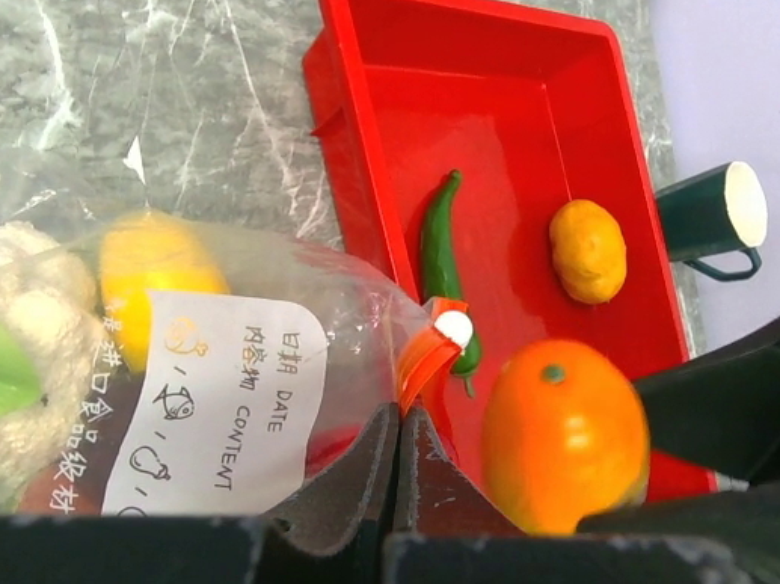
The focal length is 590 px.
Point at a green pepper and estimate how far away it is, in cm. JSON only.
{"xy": [439, 270], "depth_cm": 42.4}
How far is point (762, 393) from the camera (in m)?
0.21
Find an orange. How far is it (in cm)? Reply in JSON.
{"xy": [563, 432], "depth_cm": 17.1}
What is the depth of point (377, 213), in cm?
34.2
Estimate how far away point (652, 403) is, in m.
0.22
